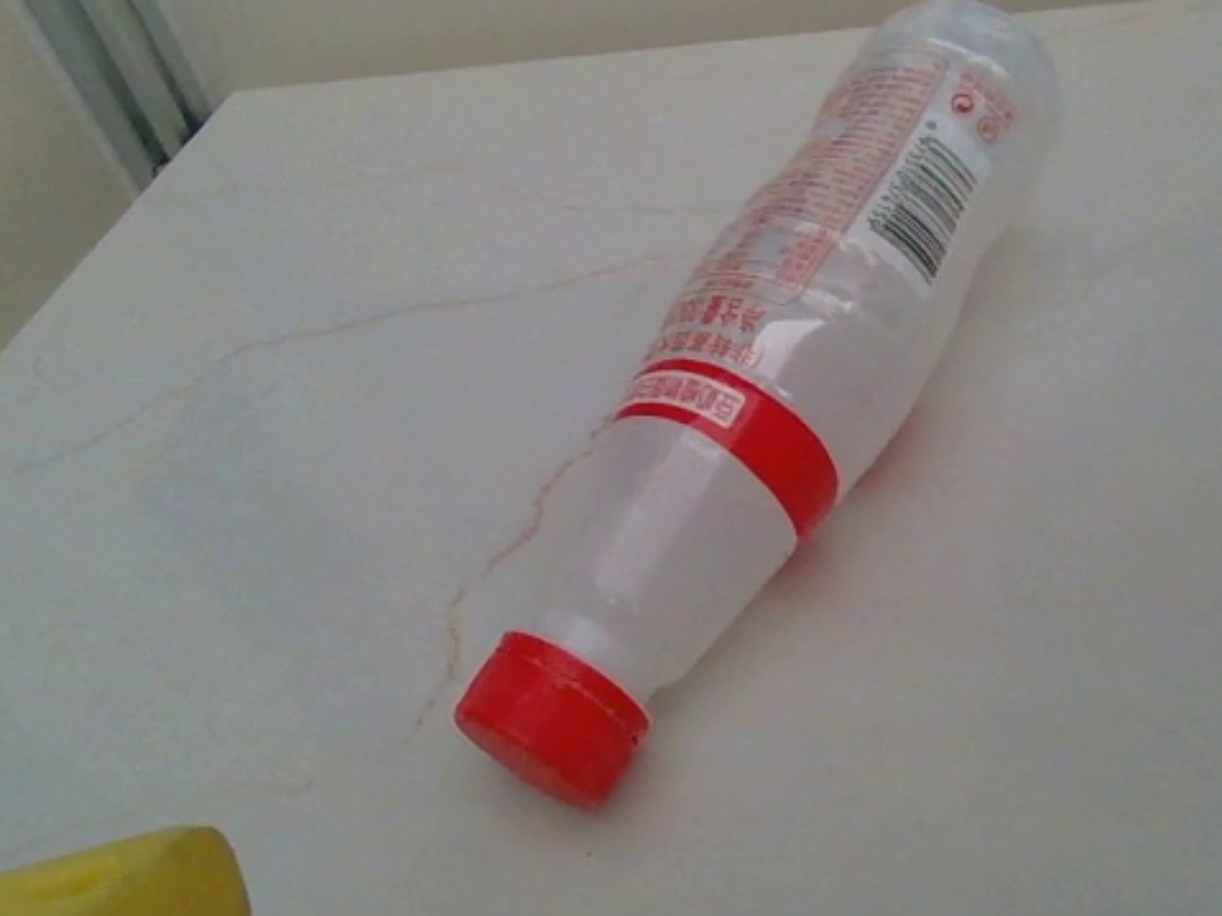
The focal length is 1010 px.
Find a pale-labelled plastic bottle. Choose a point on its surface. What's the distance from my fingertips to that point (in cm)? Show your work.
Where the fingertips would meet: at (742, 877), depth: about 9.4 cm
Pale-labelled plastic bottle: at (794, 350), depth: about 19.2 cm
Forward = object depth - fingertip depth = 19.2 - 9.4 = 9.8 cm
Right of the fingertips: about 1.2 cm
Down from the fingertips: about -6.4 cm
Total distance = sqrt(forward^2 + right^2 + down^2) = sqrt(9.8^2 + 1.2^2 + (-6.4)^2) = 11.8 cm
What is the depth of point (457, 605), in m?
0.219
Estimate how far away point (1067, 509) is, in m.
0.214
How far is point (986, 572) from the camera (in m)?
0.205
